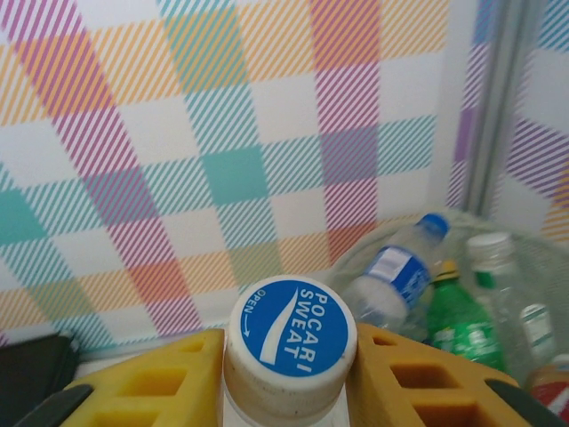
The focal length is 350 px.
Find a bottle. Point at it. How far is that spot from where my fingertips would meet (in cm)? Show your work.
Where the fingertips would meet: pixel (285, 346), depth ≈ 9.3 cm
Bottle: pixel (380, 298), depth ≈ 30.7 cm
Ahead = object depth - fingertip depth = 30.7 - 9.3 = 21.4 cm
Right of the fingertips ≈ 8.6 cm
Down from the fingertips ≈ 3.9 cm
Total distance = √(ahead² + right² + down²) = √(21.4² + 8.6² + 3.9²) = 23.4 cm
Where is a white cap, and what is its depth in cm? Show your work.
Pixel: (291, 329)
Edge pixels: (227, 345), (353, 357)
Span in pixels = √((353 - 227)² + (357 - 345)²) = 127 px
Actual span ≈ 2.7 cm
Depth = focal length × actual span / span in pixels = 350 × 2.7 / 127 = 7.4 cm
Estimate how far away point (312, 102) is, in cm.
47.9
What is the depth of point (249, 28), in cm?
42.0
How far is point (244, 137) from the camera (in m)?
0.493
